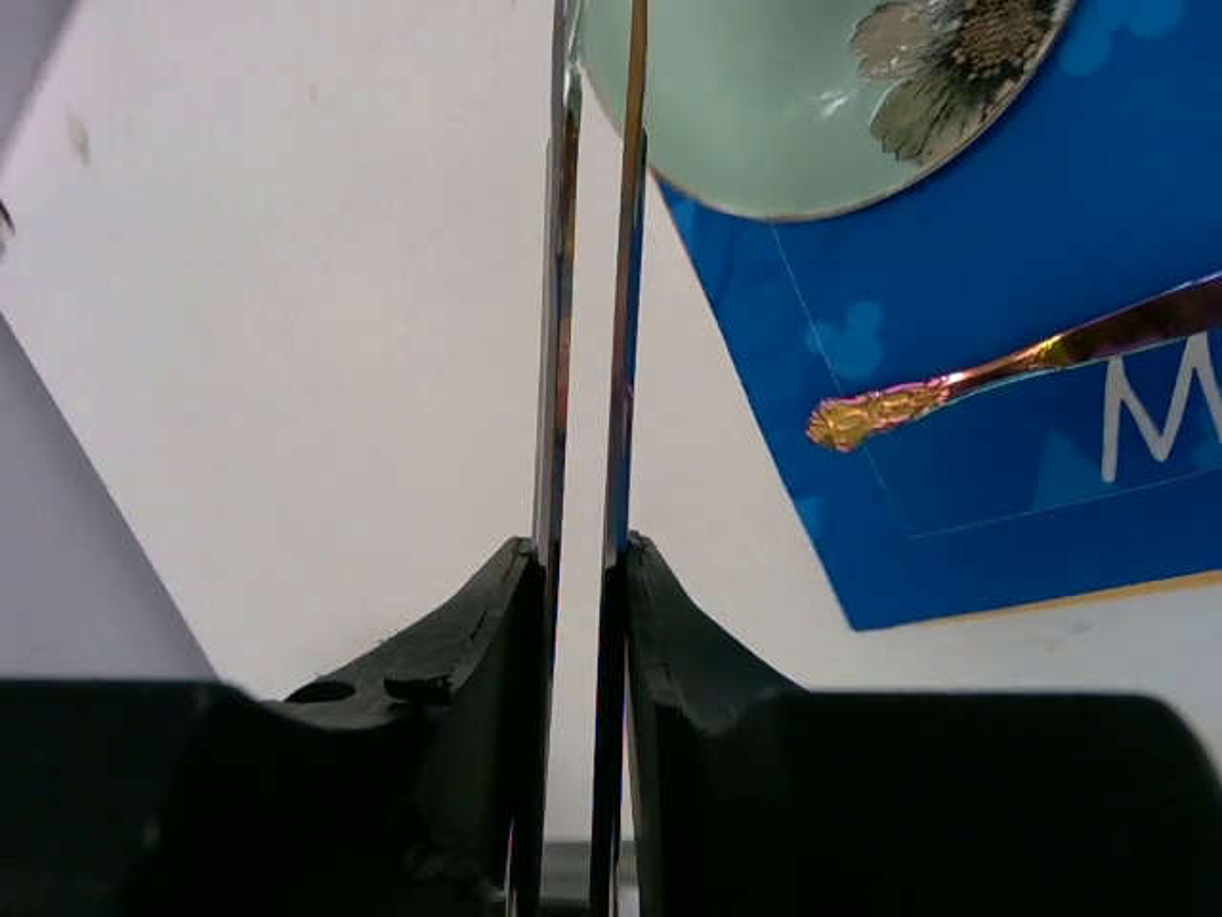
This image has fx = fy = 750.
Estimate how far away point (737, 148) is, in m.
0.319
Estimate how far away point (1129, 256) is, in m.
0.274
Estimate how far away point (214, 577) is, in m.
0.702
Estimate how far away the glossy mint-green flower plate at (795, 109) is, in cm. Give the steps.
True span ≈ 14.5 cm
Edges: (646, 109), (1003, 109)
Span in pixels = 1003 − 646 = 357 px
Depth = focal length × true span ÷ span in pixels = 750 × 14.5 ÷ 357 = 30.5 cm
